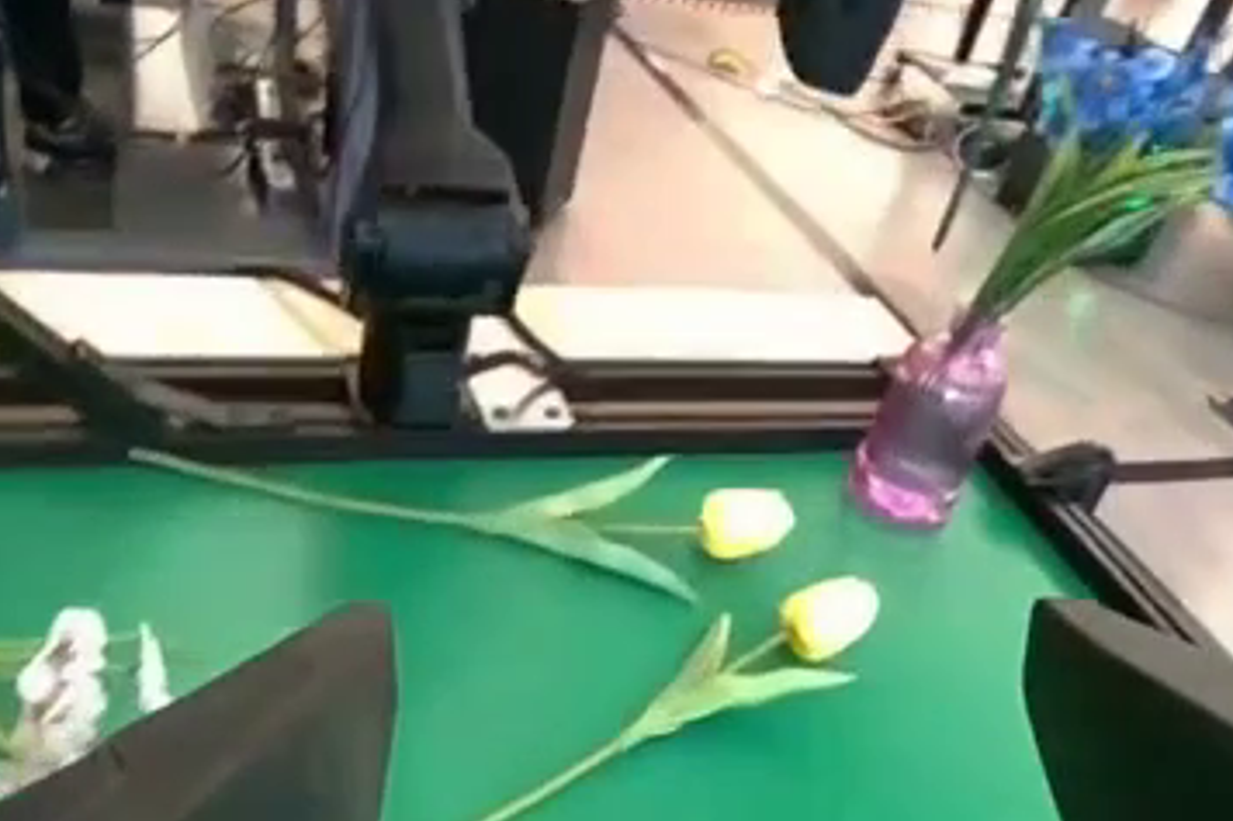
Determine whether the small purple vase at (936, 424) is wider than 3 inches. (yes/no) No
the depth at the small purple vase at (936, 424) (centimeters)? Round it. 61
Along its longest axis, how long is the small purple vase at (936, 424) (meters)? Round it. 0.12
